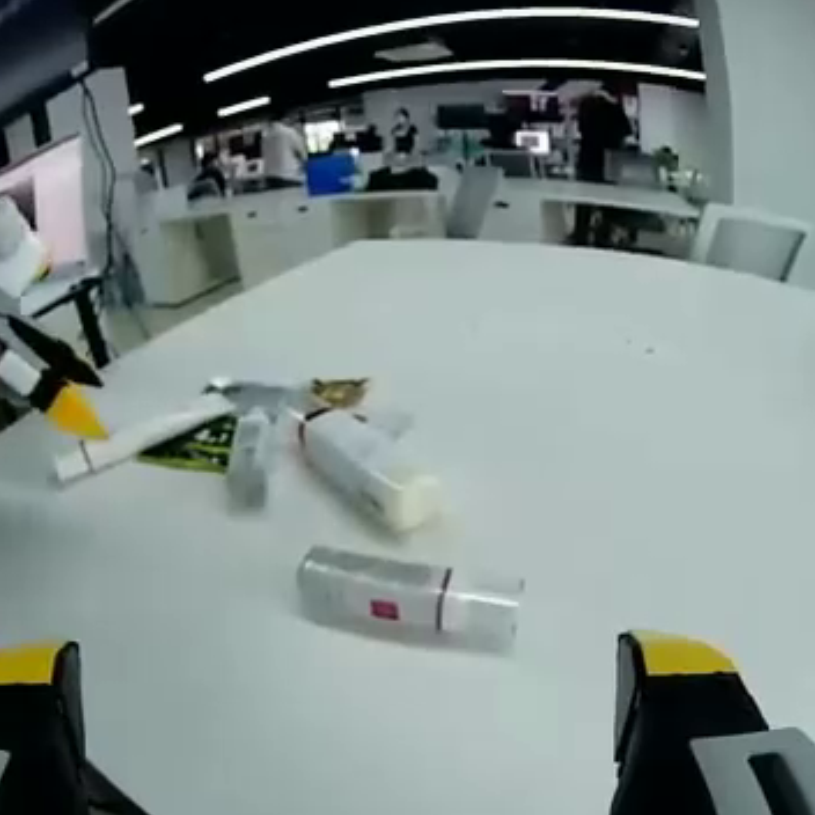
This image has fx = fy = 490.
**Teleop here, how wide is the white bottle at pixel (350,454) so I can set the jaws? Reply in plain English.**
Probably around 5.0 centimeters.

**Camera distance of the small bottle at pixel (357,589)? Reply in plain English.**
The depth is 25.3 centimeters.

